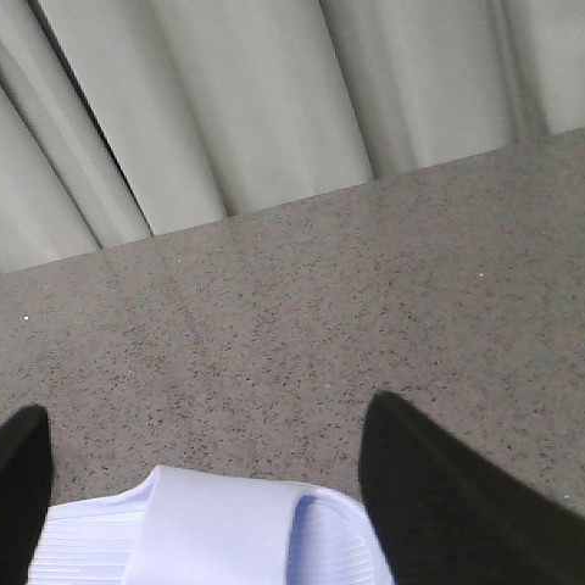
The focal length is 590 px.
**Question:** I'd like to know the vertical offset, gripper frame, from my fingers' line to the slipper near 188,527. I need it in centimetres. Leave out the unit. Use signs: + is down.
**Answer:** +14.7

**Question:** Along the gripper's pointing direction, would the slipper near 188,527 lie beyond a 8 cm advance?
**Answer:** yes

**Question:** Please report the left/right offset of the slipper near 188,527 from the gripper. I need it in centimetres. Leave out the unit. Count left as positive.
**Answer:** +0.8

